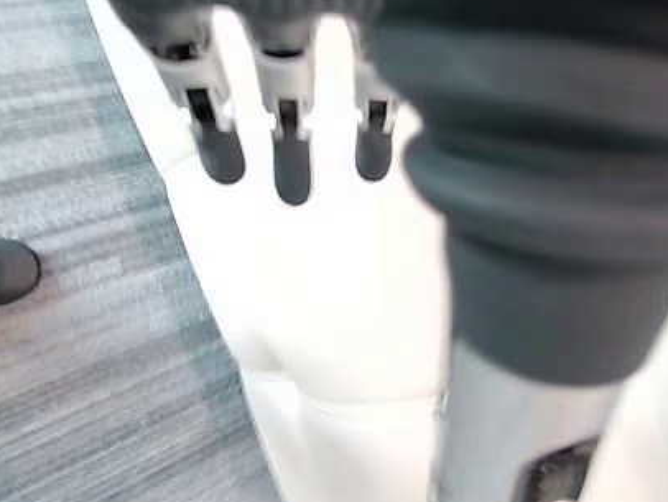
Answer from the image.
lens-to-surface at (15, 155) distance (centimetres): 52.6
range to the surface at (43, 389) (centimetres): 50.8
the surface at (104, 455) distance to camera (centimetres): 52.0
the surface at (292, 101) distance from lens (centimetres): 14.8
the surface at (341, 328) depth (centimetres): 28.0
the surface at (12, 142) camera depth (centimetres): 52.7
